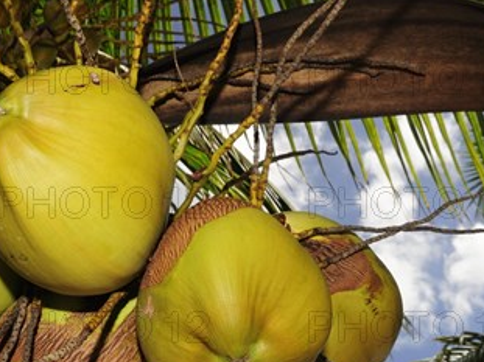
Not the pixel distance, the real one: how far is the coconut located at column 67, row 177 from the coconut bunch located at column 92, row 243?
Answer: roughly 7 cm
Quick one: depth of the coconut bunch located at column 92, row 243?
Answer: roughly 136 cm
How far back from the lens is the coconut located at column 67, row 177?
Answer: roughly 134 cm
